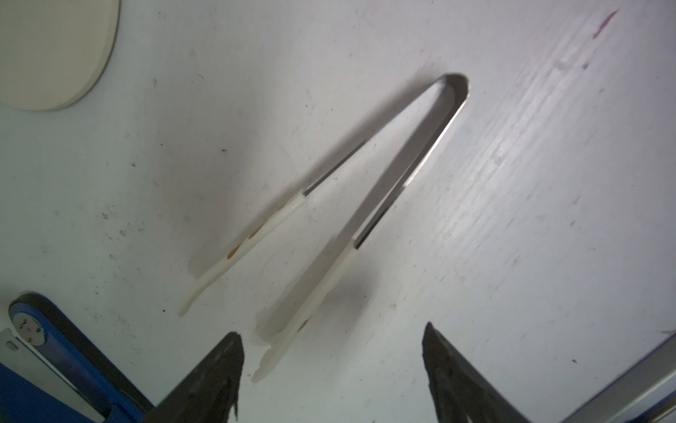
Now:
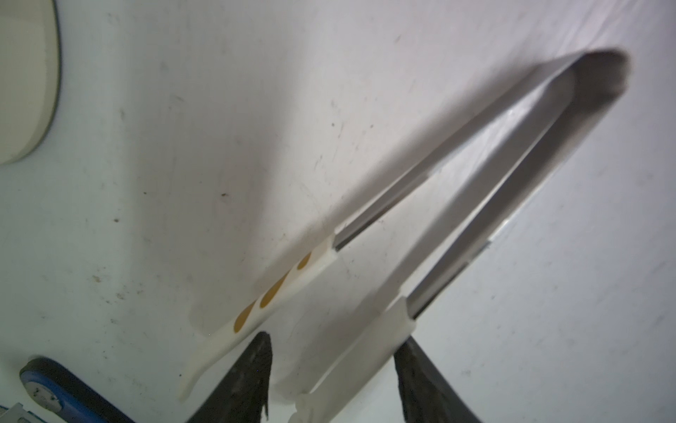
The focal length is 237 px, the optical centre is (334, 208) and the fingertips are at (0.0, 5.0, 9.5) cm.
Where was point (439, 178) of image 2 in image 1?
[374, 150]
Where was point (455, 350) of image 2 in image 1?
[386, 287]
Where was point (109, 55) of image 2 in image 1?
[153, 39]
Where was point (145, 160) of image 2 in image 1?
[166, 118]
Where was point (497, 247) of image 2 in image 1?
[412, 203]
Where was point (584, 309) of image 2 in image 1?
[468, 253]
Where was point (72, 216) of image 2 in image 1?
[95, 159]
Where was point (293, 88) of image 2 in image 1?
[281, 78]
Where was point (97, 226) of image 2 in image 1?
[116, 168]
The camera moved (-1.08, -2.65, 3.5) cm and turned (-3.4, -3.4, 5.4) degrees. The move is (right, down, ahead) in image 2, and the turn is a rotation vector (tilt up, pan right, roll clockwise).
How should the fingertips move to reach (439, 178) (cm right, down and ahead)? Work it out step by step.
Match in image 1: (374, 150)
Lens distortion: small
Without the rotation = (374, 150) rotated by (3.4, 3.4, -5.4) degrees = (383, 130)
Parallax in x = 383 − 439 = -56 px
Pixels from centre = 383 − 334 = 49 px
Depth = (focal length × move right − pixels from centre × move ahead) ÷ parallax = (237 × (-1.08) − 49 × 3.5) ÷ (-56) = (-255.96 − 171.5) ÷ (-56) = -427.46 ÷ (-56) = 7.6 cm
Right of the camera = (x − centre x) × depth ÷ focal length = (439 − 334) × 7.6 ÷ 237 = 3.4 cm
Down from the camera = (y − centre y) × depth ÷ focal length = (178 − 208) × 7.6 ÷ 237 = -1.0 cm
Offset = (right, down, depth) − fingertips = (3.4, -1.0, 7.6) − (0.0, 5.0, 9.5) = (3.4, -6.0, -1.9) cm
Would the fingertips close on that exact spot? no
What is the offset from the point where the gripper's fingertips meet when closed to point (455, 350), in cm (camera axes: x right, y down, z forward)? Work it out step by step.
Match in image 1: (386, 287)
Lens distortion: small
Without the rotation = (386, 287) rotated by (3.4, 3.4, -5.4) degrees = (406, 267)
Parallax in y = 267 − 350 = -83 px
Pixels from centre = 267 − 208 = 59 px
Depth = (focal length × move down − pixels from centre × move ahead) ÷ parallax = (237 × (-2.65) − 59 × 3.5) ÷ (-83) = (-628.05 − 206.5) ÷ (-83) = -834.55 ÷ (-83) = 10.1 cm
Right of the camera ≈ 5.2 cm
Down from the camera ≈ 5.7 cm
Offset = (right, down, depth) − fingertips = (5.2, 5.7, 10.1) − (0.0, 5.0, 9.5) = (5.2, 0.7, 0.6) cm
Would the fingertips close on that exact spot? no
